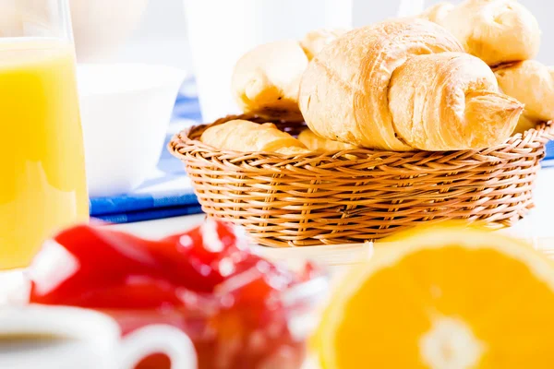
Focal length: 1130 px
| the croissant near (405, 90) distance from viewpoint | 624 millimetres. |
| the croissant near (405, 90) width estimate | 74 millimetres. |
